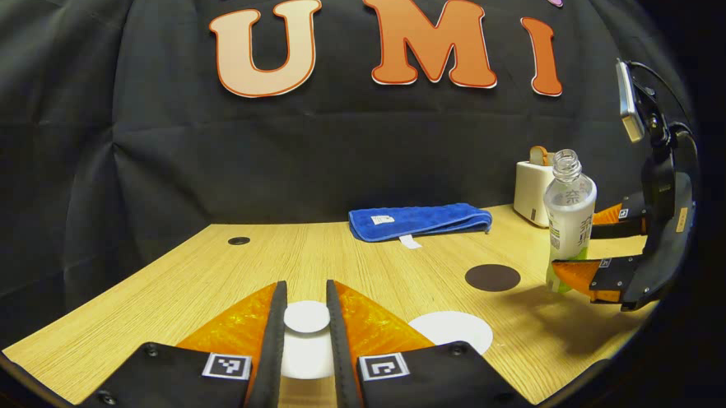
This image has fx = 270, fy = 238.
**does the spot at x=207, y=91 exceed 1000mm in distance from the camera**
nope

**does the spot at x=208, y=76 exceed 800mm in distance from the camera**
nope

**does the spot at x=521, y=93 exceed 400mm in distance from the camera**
yep

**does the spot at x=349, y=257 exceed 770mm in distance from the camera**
nope

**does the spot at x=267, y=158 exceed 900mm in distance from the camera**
nope

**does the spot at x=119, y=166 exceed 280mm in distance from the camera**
yep

